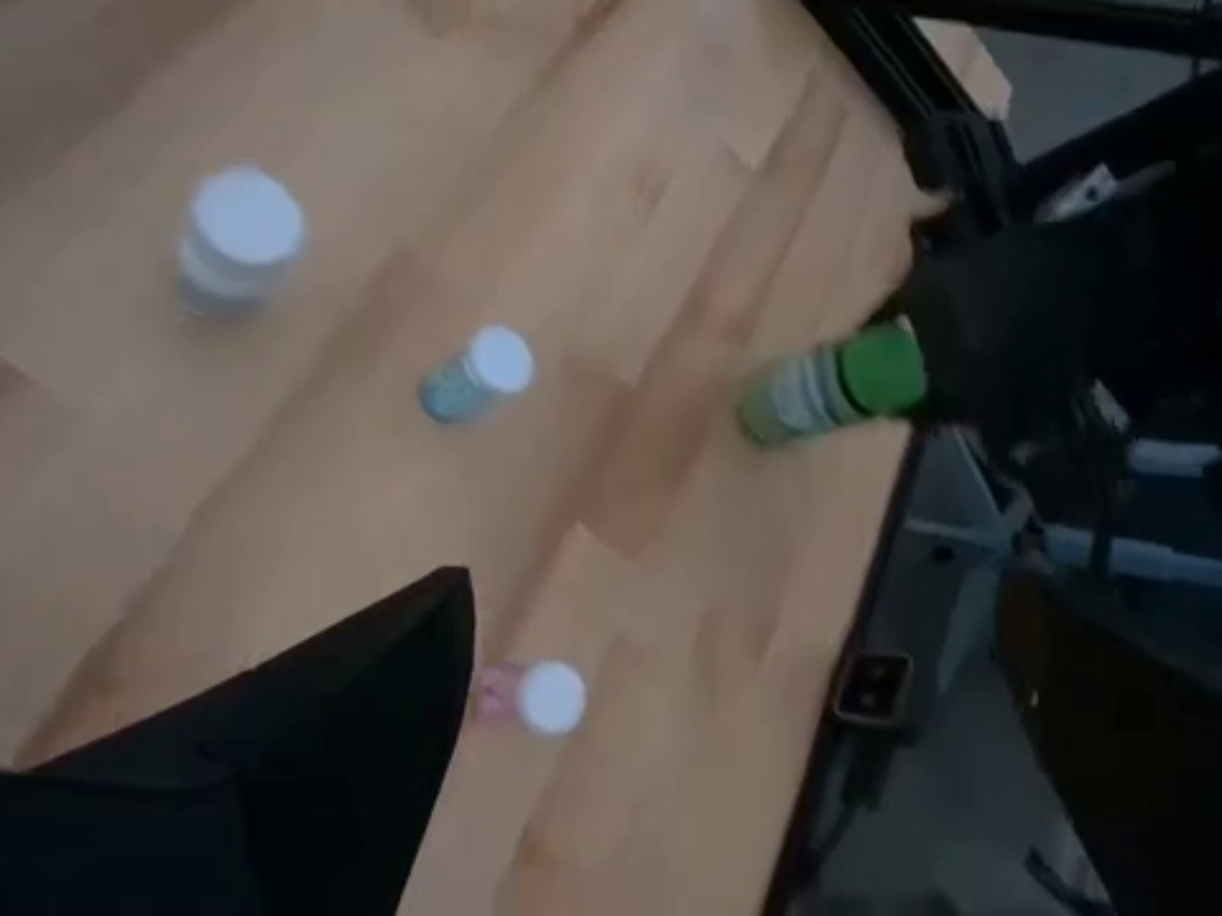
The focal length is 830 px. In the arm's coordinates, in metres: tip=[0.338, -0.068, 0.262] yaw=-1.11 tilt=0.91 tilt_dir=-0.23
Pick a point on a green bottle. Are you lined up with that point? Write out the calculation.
Green bottle: pixel (832, 389)
Where the gripper would land if lowered vertically: (251, 681)
Offset right in the image: about 0.236 m
Offset up in the image: about 0.149 m
Image right, in the arm's axes = (cos(yaw), sin(yaw)) = (cos(-1.11), sin(-1.11)) = (0.445, -0.896)
Image up, in the arm's axes = (-sin(yaw), cos(yaw)) = (0.896, 0.445)
Move = offset right * image right + offset up * image up = 0.236 * (0.445, -0.896) + 0.149 * (0.896, 0.445) = (0.239, -0.145) m
New position = tip + move = (0.338, -0.068) + (0.239, -0.145) = (0.577, -0.213) m
Distance to move = sqrt(0.239^2 + (-0.145)^2) = 0.280 m
Lined up (within 0.02 m)? 0.280 >= 0.02, so no
